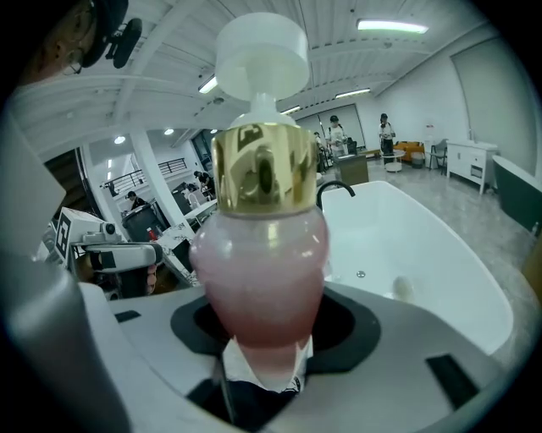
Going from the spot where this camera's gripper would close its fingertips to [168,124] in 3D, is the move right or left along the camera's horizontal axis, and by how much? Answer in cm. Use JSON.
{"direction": "left", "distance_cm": 215.0}

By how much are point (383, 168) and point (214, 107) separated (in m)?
4.70

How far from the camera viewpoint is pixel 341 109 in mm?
4078

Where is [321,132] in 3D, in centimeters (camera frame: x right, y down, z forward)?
(214.4, -382.5, 496.6)

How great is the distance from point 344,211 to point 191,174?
10162mm

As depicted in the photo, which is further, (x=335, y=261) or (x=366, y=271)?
(x=335, y=261)

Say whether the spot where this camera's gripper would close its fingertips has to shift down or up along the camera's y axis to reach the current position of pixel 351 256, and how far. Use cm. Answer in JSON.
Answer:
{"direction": "down", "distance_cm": 29.7}

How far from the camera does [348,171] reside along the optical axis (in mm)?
1875

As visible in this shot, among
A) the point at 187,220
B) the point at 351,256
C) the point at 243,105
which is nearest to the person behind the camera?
the point at 351,256

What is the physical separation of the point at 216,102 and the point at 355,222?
3.00 metres

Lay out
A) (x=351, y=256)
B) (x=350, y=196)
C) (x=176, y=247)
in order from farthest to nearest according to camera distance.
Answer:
(x=176, y=247)
(x=350, y=196)
(x=351, y=256)

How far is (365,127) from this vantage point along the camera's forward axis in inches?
153.73

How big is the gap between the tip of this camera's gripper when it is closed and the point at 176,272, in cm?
209.4

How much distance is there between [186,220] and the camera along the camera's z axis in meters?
2.04

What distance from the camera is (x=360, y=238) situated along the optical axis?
112.2 centimetres

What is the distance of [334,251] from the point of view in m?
1.13

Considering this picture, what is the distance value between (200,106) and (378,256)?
13.093 feet

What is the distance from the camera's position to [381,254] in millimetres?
857

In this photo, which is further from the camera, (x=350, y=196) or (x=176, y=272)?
(x=176, y=272)

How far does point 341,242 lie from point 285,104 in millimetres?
4823

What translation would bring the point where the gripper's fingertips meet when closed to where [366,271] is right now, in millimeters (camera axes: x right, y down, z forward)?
(712, 369, 701)

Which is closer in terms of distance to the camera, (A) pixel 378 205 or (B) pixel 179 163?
(A) pixel 378 205

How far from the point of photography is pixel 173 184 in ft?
22.57

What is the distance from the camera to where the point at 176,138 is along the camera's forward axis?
21.063ft

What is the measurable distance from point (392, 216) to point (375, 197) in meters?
0.29

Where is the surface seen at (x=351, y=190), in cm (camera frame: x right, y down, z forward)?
(38.5, -12.9, 56.8)

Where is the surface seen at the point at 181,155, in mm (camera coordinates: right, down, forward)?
(-6569, -4403, 7430)
